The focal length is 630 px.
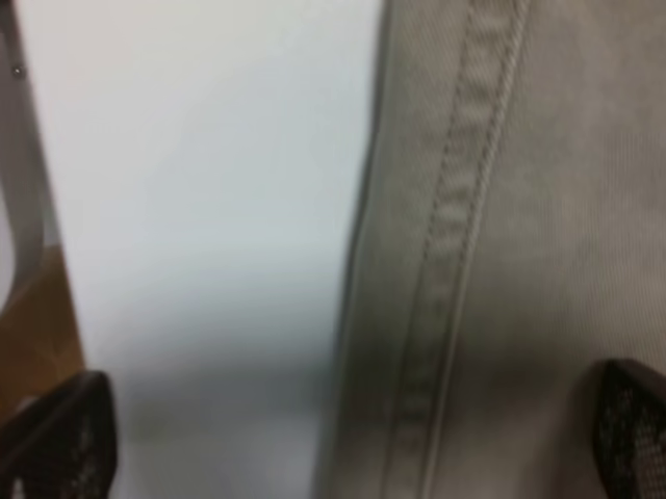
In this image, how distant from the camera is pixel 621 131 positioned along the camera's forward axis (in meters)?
0.111

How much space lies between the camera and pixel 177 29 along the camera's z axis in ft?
0.338

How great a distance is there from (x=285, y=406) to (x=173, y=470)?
0.027m

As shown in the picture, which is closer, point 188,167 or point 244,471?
point 188,167

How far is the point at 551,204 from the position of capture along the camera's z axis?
11.5 cm

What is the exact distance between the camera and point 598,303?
0.400 feet

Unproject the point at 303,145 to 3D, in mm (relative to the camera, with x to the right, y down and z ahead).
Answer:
(-6, -18, 111)

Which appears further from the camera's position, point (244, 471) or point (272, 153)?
point (244, 471)

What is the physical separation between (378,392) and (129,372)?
0.048 m

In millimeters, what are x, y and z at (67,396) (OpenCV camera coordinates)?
(-40, 22, 97)

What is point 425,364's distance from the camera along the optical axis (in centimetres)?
12.4

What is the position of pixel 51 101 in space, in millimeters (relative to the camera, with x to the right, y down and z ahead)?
(-46, -24, 105)

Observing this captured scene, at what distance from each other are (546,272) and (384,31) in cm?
5.3

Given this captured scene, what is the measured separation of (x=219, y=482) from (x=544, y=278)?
0.078 metres

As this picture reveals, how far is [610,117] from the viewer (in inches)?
4.35

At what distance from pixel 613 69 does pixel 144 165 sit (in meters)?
0.081

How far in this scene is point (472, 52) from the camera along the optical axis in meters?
0.105

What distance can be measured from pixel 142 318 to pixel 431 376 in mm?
56

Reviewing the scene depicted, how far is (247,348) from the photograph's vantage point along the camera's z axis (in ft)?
0.403

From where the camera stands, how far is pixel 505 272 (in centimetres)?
11.9
